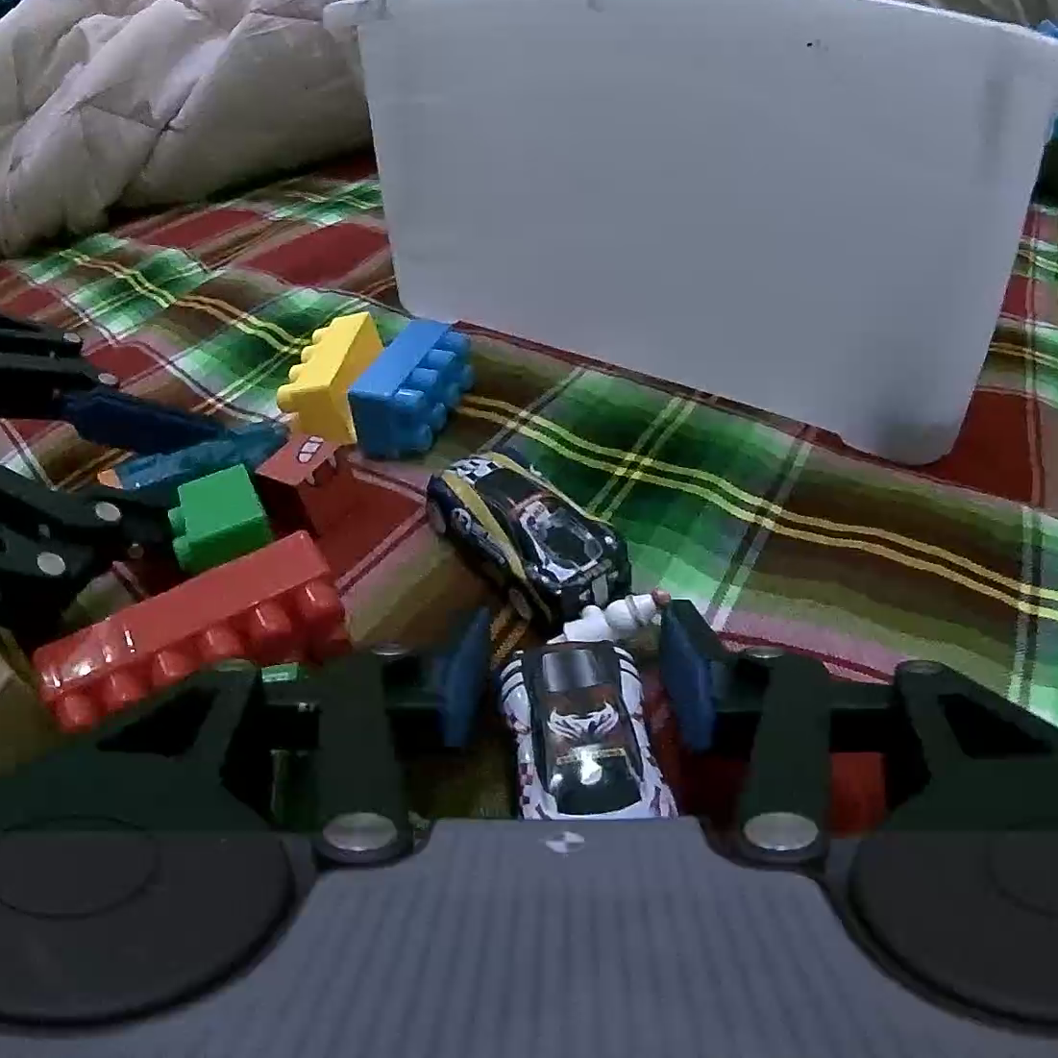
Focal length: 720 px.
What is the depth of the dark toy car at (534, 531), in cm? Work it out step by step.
Real size ≈ 2.8 cm
Opposite edges: (488, 580), (567, 497)
Size in pixels = √((567 - 488)² + (580 - 497)²) = 115 px
Distance = focal length · real size / size in pixels = 720 · 2.8 / 115 = 17.5 cm
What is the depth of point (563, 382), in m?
0.26
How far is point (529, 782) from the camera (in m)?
0.11
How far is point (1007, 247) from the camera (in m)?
0.17
